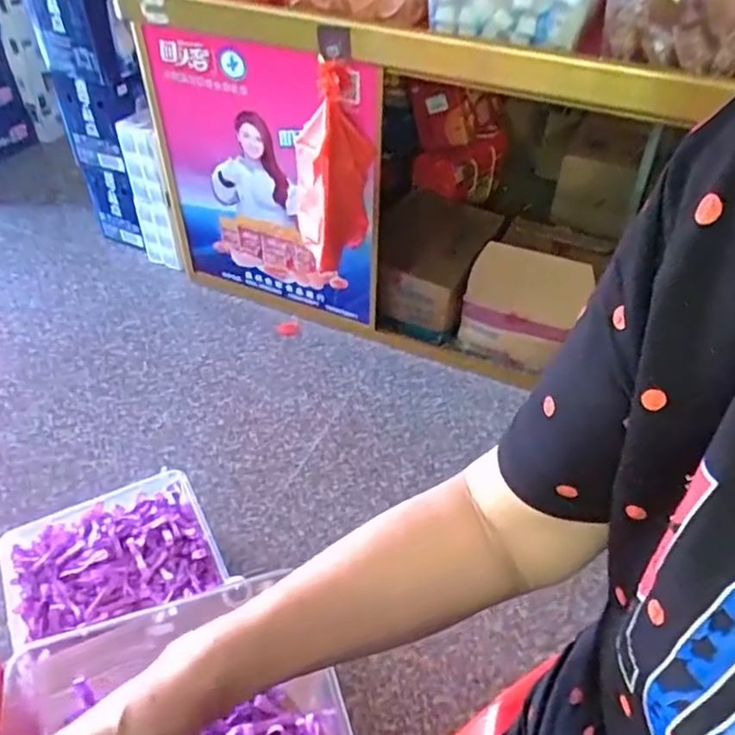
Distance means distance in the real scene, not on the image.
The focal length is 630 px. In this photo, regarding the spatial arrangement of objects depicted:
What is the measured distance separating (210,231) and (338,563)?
1511 millimetres

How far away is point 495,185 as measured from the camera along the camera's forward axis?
2.206 meters

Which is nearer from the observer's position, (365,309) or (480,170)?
(365,309)

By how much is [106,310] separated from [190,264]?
282 millimetres

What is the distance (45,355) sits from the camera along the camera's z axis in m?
1.601

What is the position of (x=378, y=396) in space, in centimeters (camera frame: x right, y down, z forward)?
(2.6, 6.8, 149.8)

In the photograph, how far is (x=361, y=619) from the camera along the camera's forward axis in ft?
1.172

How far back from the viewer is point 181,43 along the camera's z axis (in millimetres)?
1359

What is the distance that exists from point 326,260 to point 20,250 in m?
1.187

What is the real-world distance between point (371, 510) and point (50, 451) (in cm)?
71.6

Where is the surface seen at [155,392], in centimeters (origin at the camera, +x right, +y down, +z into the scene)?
(-50.3, 5.8, 150.2)

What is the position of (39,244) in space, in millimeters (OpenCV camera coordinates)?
(-1061, -397, 2045)

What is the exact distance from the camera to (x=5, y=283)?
74.85 inches

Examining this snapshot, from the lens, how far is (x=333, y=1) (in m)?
1.235

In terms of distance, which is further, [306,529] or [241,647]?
[306,529]

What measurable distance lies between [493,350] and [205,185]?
33.02 inches

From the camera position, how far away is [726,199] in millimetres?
216

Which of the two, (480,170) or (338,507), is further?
(480,170)

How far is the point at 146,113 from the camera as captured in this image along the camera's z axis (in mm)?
1693

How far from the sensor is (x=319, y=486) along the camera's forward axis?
4.260 ft

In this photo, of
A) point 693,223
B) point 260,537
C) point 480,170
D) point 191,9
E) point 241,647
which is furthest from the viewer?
point 480,170

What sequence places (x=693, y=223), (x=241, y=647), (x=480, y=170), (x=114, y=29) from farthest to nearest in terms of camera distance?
(x=480, y=170), (x=114, y=29), (x=241, y=647), (x=693, y=223)

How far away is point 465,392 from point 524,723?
1.133 metres
